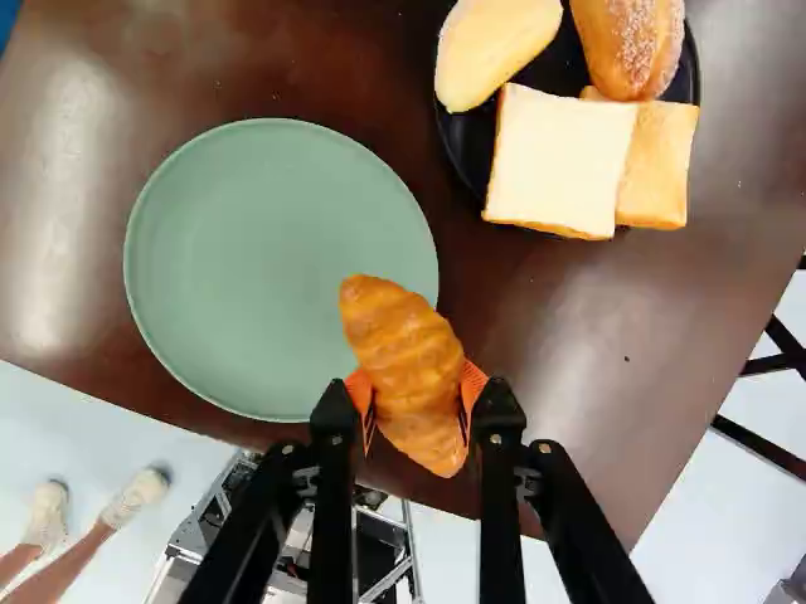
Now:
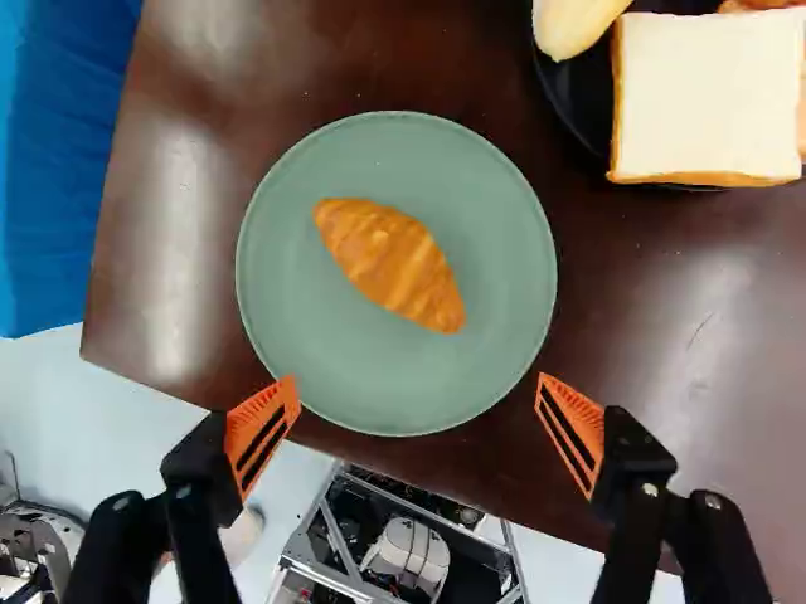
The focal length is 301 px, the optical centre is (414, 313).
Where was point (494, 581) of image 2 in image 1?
[389, 555]
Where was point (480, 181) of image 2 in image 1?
[381, 201]
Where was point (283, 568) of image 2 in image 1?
[170, 556]
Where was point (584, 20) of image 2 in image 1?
[471, 86]
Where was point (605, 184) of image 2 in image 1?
[482, 221]
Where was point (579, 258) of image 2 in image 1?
[459, 277]
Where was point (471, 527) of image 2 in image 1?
[374, 508]
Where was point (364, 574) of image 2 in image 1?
hidden
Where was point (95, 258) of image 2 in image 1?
out of view
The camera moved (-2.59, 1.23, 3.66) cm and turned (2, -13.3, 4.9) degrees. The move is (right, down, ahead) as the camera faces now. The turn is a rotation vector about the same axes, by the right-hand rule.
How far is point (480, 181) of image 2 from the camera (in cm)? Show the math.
Match in image 1: (381, 201)
Lens distortion: small
With the camera's turn undone = (381, 201) rotated by (-2, 13.3, -4.9) degrees = (442, 213)
Parallax in x = 442 − 480 = -38 px
Pixels from centre = 442 − 414 = 28 px
Depth = (focal length × move right − pixels from centre × move ahead) / parallax = (301 × (-2.59) − 28 × 3.66) / (-38) = (-779.59 − 102.48) / (-38) = -882.07 / (-38) = 23.2 cm
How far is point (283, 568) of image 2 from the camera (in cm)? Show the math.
Match in image 1: (170, 556)
Lens distortion: too large to triangulate
Estimated depth ≈ 55.2 cm
